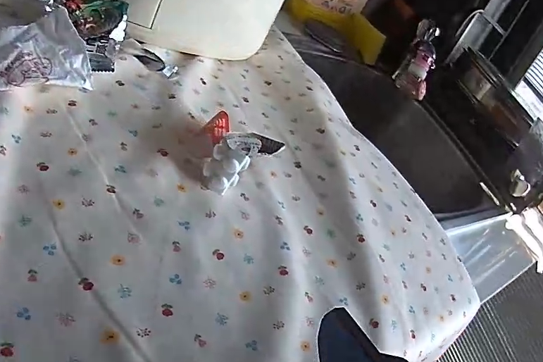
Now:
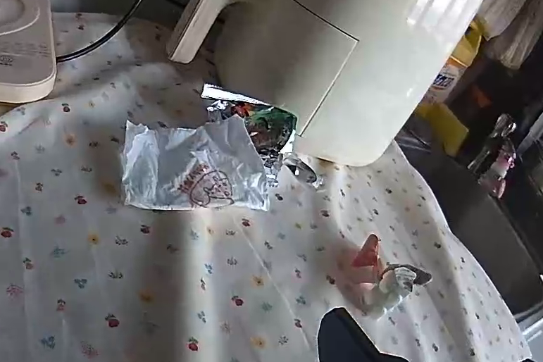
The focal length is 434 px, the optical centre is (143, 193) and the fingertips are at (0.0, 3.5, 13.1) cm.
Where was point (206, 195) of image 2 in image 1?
[22, 76]
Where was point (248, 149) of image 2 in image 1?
[71, 35]
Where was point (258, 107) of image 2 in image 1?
[90, 0]
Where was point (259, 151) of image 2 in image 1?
[87, 38]
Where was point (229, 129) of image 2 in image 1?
[56, 20]
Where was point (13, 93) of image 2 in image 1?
out of view
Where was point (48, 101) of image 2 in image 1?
out of view
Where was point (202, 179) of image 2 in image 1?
[21, 64]
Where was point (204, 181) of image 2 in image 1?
[23, 65]
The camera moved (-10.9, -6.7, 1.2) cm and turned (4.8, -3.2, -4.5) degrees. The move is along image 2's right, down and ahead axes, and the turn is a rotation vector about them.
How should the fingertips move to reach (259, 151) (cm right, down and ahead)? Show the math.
In image 1: (87, 38)
Lens distortion: small
Corrected for the turn = (87, 38) rotated by (-4.8, 3.2, 4.5) degrees = (123, 76)
Shift in x = 123 - 259 = -136 px
Pixels from centre = 123 - 143 = -20 px
Depth = (focal length · move right - pixels from centre · move ahead) / shift = (434 · (-10.9) - (-20) · 1.2) / (-136) = (-4730.6 - (-24)) / (-136) = -4706.6 / (-136) = 34.6 cm
Right of the camera ≈ 9.5 cm
Down from the camera ≈ -3.4 cm
From the fingertips = (right, down, depth) - fingertips = (9.5, -3.4, 34.6) - (0.0, 3.5, 13.1) = (9.5, -6.9, 21.5) cm
Would closing now pinch that exact spot? no
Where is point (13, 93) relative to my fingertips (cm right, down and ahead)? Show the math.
In image 1: out of view, so can't triangulate
Depth ≈ 30.6 cm
Right of the camera ≈ -9.7 cm
Down from the camera ≈ -7.4 cm
From the fingertips = (right, down, depth) - fingertips = (-9.7, -7.4, 30.6) - (0.0, 3.5, 13.1) = (-9.7, -10.9, 17.5) cm
Would closing now pinch that exact spot? no
